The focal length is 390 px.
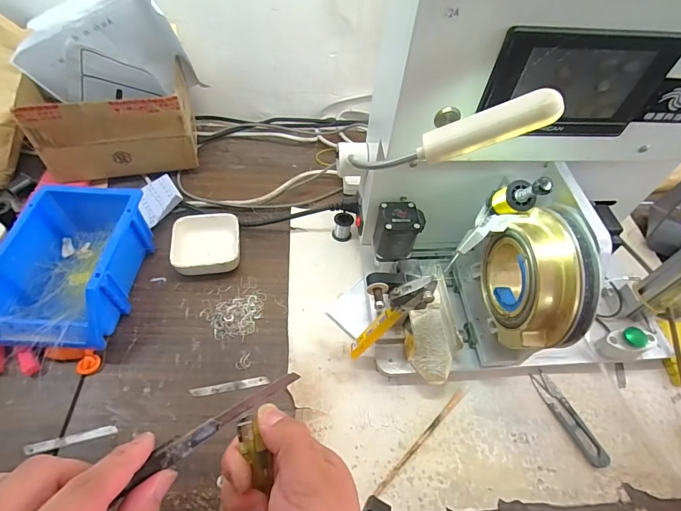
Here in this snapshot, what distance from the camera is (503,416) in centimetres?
41.7

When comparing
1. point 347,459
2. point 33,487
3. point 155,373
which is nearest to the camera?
point 33,487

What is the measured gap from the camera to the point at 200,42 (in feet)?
1.87

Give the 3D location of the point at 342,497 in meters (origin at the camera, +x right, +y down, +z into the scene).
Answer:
(0.001, 0.145, 0.232)

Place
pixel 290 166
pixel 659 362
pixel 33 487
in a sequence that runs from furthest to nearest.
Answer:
pixel 290 166
pixel 659 362
pixel 33 487

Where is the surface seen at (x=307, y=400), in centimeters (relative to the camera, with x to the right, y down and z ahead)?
(-3.5, 15.3, 40.9)

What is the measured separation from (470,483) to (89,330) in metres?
0.41

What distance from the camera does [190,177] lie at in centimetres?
59.7

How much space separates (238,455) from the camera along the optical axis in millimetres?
250

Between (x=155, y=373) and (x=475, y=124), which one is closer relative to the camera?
(x=475, y=124)

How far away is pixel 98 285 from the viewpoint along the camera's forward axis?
0.40 metres

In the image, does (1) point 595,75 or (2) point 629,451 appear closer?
(1) point 595,75

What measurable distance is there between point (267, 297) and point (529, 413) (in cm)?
32.5

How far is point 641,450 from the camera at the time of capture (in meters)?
0.41

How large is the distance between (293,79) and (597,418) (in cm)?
62.1

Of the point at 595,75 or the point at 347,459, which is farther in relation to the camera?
the point at 347,459

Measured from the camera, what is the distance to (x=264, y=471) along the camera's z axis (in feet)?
0.85

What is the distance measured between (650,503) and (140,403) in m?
0.52

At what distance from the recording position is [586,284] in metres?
0.29

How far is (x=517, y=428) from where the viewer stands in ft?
1.35

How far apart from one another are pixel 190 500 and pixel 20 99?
1.688 ft

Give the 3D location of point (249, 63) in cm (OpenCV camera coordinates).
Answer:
(-14.2, -30.0, 60.5)

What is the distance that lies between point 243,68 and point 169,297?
37.5 cm
